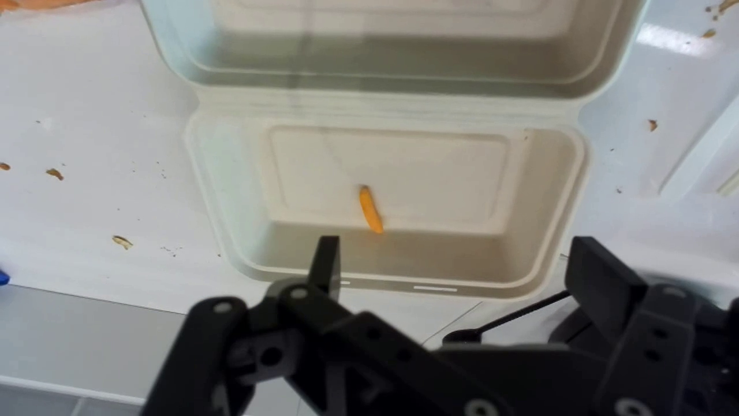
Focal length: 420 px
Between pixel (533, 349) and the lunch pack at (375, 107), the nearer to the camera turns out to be pixel (533, 349).
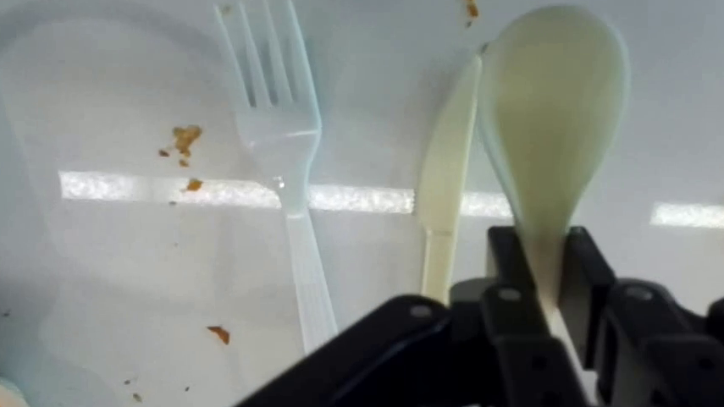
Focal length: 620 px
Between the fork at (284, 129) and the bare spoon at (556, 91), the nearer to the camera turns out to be the bare spoon.
